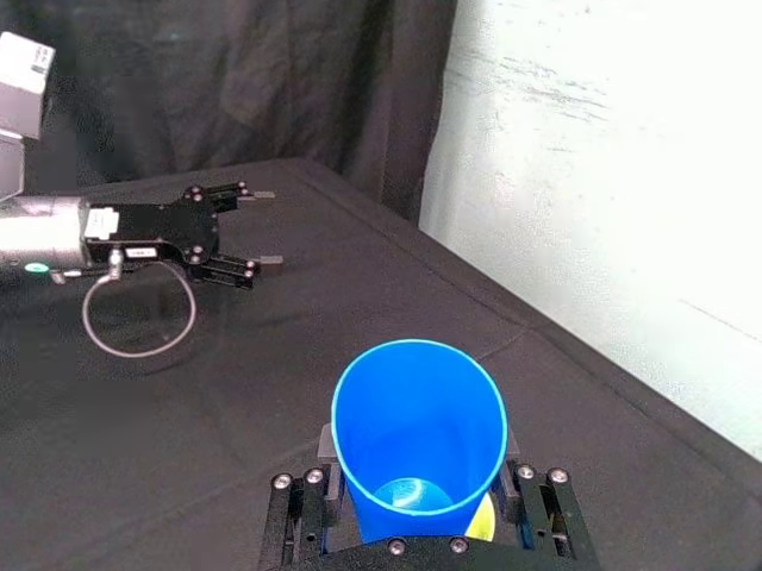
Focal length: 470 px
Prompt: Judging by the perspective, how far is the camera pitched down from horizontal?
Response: 34 degrees

